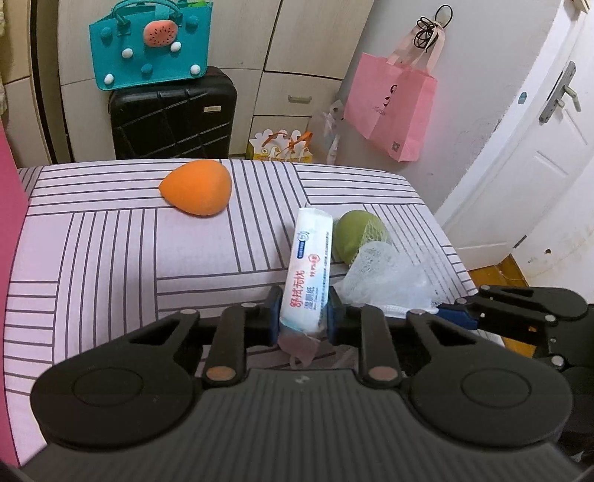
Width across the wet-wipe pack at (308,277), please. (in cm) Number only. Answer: 2.1
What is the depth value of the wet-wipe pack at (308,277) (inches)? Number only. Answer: 5.2
